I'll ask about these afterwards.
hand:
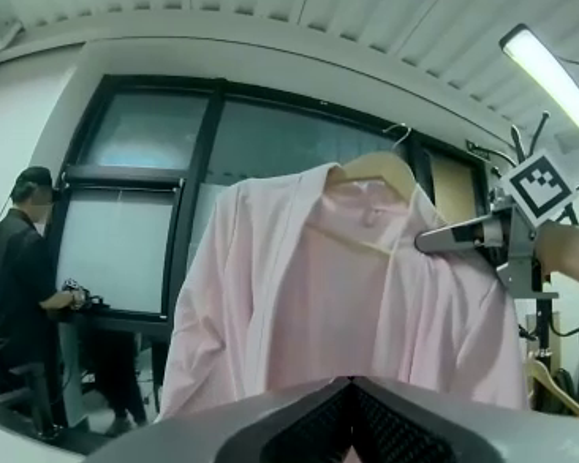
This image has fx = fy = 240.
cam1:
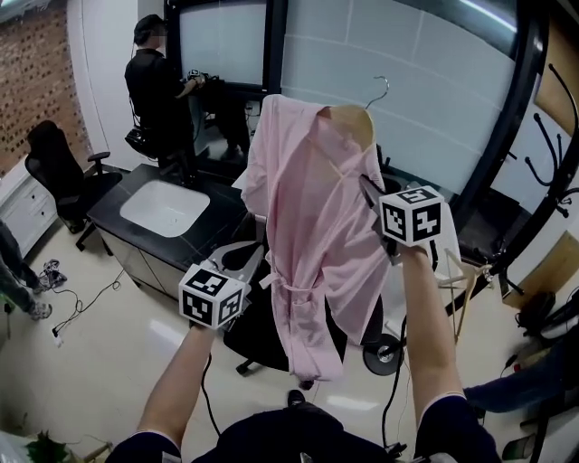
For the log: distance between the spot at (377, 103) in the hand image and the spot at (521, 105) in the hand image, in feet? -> 5
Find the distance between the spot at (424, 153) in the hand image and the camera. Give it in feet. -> 6
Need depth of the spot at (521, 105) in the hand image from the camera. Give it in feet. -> 5
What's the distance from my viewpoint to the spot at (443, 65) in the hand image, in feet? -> 5
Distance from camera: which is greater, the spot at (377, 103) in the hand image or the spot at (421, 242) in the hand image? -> spot at (377, 103) in the hand image
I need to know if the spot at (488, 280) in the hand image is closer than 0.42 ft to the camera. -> No.
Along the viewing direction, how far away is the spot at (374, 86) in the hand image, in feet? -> 5
